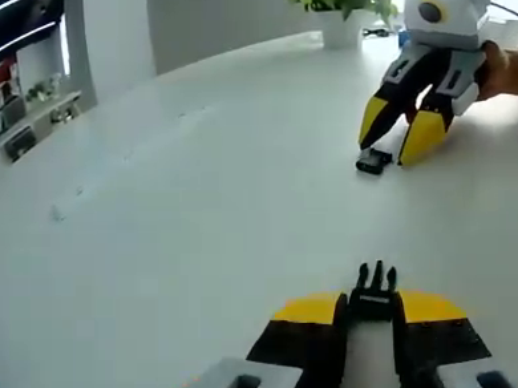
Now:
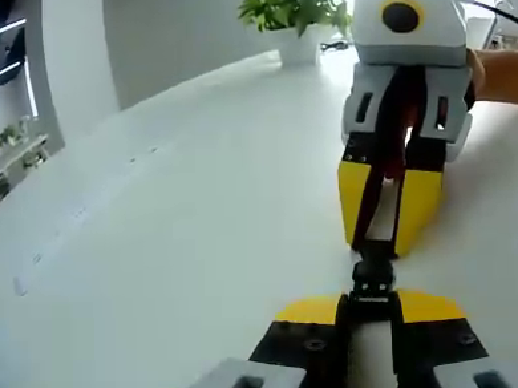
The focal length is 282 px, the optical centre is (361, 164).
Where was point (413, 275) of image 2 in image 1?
[427, 227]
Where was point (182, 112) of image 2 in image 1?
[226, 79]
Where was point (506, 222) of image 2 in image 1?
[512, 199]
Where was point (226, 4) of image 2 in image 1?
out of view
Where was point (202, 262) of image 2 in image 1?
[245, 201]
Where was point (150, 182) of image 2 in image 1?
[197, 136]
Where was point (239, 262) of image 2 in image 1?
[279, 203]
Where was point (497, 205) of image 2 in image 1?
[507, 185]
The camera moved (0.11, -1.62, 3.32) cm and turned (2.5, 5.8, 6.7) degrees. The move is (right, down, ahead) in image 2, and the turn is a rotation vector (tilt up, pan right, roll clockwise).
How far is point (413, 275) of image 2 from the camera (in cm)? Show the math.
Match in image 1: (427, 227)
Lens distortion: too large to triangulate
Depth ≈ 14.2 cm
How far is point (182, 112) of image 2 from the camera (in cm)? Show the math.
Match in image 1: (226, 79)
Lens distortion: too large to triangulate
Depth ≈ 50.6 cm
